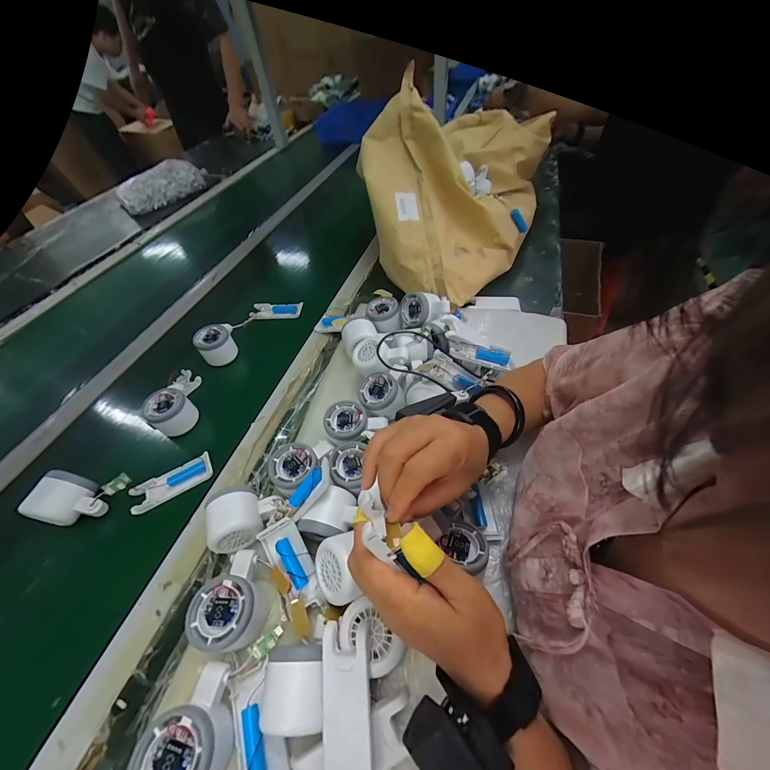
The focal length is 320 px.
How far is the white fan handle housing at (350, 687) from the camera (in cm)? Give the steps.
Edge pixels: (335, 621), (337, 769)
Physical span ≈ 11.8 cm
Span in pixels = sqrt((337 - 335)^2 + (769 - 621)^2) = 148 px
Distance = focal length * physical span / span in pixels = 320 * 11.8 / 148 = 25.5 cm
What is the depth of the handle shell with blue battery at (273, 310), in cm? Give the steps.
Edge pixels: (250, 312), (301, 311)
Physical span ≈ 10.4 cm
Span in pixels = sqrt((301 - 250)^2 + (312 - 311)^2) = 51 px
Distance = focal length * physical span / span in pixels = 320 * 10.4 / 51 = 65.3 cm
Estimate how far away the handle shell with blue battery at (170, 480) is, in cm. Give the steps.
Edge pixels: (130, 509), (212, 468)
Physical span ≈ 12.6 cm
Span in pixels = sqrt((212 - 130)^2 + (509 - 468)^2) = 92 px
Distance = focal length * physical span / span in pixels = 320 * 12.6 / 92 = 43.8 cm
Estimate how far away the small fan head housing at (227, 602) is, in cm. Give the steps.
Edge pixels: (239, 551), (239, 650)
Physical span ≈ 9.8 cm
Span in pixels = 650 - 551 = 99 px
Distance = focal length * physical span / span in pixels = 320 * 9.8 / 99 = 31.7 cm
